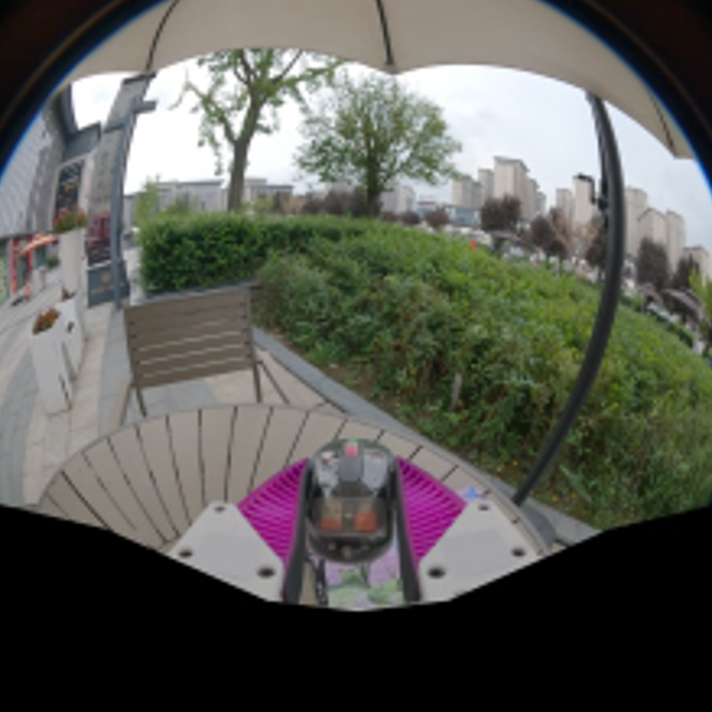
Q1. How far is pixel (219, 495) from where the picture was taken (m)?
A1. Around 0.33 m.

Q2. which is deeper pixel (534, 356) or pixel (151, 277)
A2. Pixel (151, 277), I'd say.

Q3. How far is pixel (219, 495) from pixel (238, 177) (m)?
A3. Best guess: 5.07 m.

Q4. Say which is more distant from the camera: pixel (238, 177) or pixel (222, 261).
A4. Pixel (238, 177), it's more distant.

Q5. How far is pixel (277, 245) from me, looking through this camera (m)?
A5. It's about 3.37 m away.

